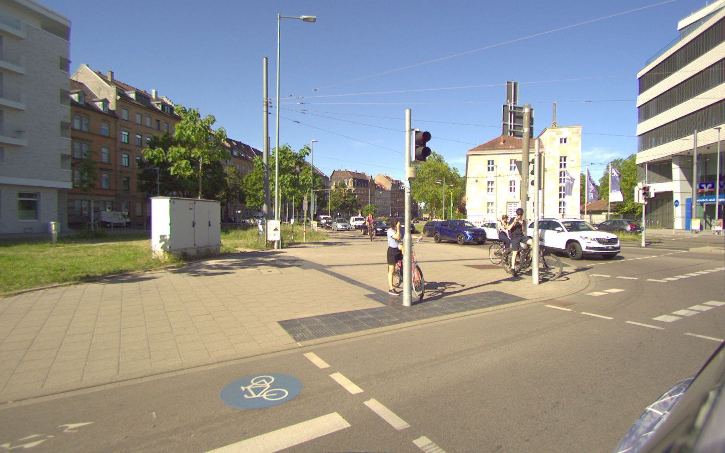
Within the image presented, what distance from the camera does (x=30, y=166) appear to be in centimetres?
3084

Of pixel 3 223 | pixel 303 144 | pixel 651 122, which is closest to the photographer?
pixel 303 144

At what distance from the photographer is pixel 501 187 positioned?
210 feet

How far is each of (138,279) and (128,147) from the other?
59.6m

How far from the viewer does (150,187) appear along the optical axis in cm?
4936

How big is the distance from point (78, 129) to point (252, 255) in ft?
168

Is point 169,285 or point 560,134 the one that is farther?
point 560,134

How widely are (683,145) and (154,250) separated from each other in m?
51.4

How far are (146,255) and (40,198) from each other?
30.2 m

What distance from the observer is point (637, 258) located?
14581 millimetres

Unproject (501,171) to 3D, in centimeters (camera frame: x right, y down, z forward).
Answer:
(2453, -824, 6384)

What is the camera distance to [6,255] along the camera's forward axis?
12581mm

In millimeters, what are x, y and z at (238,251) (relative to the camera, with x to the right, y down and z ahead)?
(-4521, 1093, 14209)

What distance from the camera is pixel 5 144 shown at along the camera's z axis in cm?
2914

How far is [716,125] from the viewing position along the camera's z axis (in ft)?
117

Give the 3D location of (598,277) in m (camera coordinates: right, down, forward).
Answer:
(6.66, 1.46, 10.36)

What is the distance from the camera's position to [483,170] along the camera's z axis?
64680 millimetres

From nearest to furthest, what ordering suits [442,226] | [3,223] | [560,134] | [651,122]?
[442,226] → [3,223] → [651,122] → [560,134]

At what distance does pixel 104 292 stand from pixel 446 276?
24.6ft

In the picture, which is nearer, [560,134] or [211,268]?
[211,268]

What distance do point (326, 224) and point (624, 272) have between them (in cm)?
4742

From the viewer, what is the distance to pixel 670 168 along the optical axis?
45.7 metres

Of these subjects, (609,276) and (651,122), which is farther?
(651,122)
